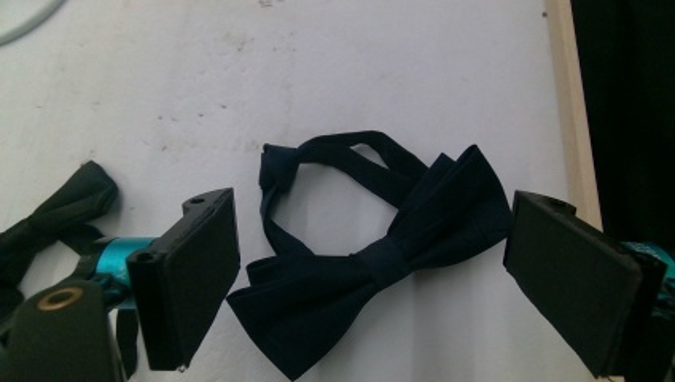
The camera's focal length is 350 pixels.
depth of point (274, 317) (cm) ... 13.0
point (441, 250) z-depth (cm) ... 14.0
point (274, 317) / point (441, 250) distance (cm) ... 7.1
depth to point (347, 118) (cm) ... 18.6
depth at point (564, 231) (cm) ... 7.8
